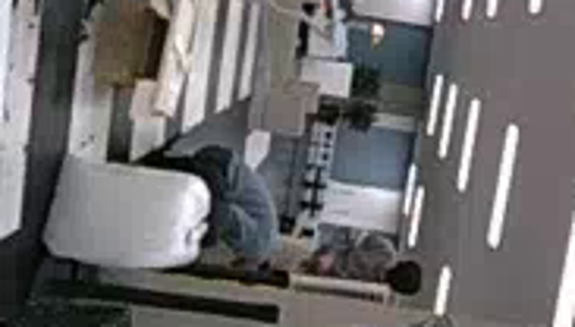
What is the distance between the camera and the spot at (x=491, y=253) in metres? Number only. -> 6.86
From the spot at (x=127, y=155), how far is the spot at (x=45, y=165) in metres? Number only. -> 0.91
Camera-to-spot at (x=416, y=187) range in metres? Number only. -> 11.52
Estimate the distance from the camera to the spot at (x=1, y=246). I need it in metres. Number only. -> 2.36
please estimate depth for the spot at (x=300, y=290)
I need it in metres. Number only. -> 3.55
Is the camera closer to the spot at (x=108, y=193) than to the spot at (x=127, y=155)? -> yes
